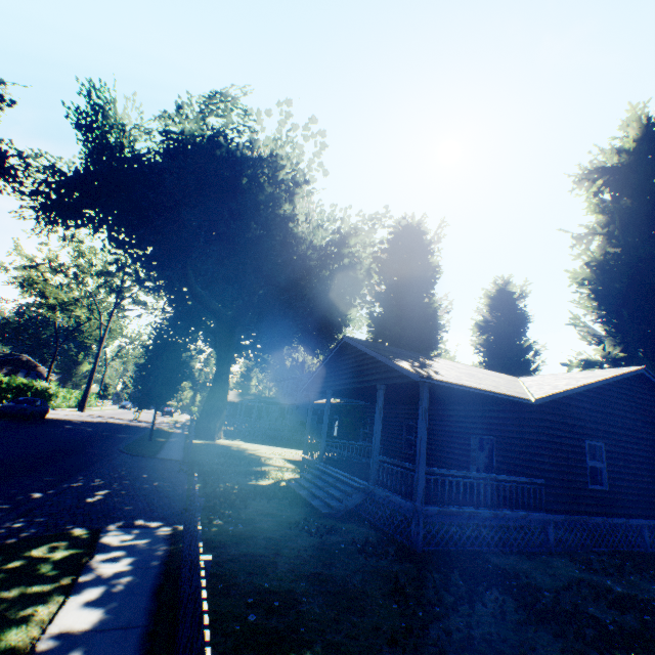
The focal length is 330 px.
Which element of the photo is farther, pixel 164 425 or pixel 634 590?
pixel 164 425

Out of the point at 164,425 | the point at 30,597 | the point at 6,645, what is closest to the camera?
the point at 6,645

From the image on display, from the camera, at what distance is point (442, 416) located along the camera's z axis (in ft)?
51.5

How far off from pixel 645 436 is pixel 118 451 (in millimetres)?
23966

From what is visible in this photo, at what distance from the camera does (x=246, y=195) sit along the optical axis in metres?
23.6

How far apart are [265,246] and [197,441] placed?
16.9m

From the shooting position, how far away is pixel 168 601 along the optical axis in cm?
476

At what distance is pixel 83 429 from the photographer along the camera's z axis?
24469mm

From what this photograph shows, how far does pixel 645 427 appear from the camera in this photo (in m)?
13.3

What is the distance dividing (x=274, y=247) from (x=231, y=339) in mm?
10247

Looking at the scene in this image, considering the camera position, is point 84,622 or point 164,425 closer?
point 84,622

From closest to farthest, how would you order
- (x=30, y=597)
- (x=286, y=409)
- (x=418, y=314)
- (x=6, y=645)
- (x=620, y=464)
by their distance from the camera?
1. (x=6, y=645)
2. (x=30, y=597)
3. (x=620, y=464)
4. (x=418, y=314)
5. (x=286, y=409)

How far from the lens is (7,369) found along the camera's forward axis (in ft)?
159

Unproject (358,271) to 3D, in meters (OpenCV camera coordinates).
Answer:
(2.32, -4.15, 24.34)

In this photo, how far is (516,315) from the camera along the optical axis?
28.4m

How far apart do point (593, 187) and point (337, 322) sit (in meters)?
21.7

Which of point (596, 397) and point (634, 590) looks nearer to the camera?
point (634, 590)

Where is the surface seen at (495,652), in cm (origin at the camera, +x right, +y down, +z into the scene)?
(248, 478, 482)

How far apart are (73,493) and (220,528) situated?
457cm

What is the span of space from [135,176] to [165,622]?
3356 cm

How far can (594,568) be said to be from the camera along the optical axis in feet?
29.9

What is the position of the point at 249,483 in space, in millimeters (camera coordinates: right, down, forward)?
(-3323, 6623, 13898)

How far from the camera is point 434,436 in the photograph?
15.9 metres
